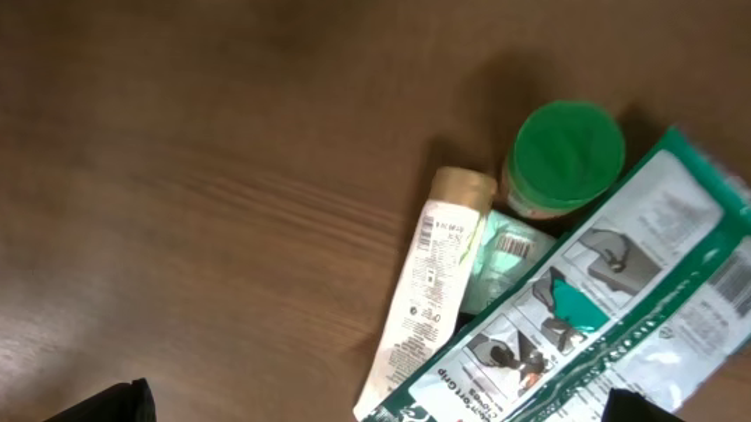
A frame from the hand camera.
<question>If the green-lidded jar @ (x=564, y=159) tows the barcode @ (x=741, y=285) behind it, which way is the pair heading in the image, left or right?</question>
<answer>Left</answer>
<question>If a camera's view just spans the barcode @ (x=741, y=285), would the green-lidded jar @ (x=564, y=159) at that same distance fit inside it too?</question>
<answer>No</answer>
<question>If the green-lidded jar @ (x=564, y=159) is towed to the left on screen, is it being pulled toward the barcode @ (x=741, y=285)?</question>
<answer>No</answer>
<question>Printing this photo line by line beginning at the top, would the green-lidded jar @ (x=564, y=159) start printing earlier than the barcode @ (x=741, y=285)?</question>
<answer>Yes</answer>
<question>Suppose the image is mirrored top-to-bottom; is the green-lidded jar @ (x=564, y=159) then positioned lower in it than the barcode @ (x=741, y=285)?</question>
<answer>Yes</answer>
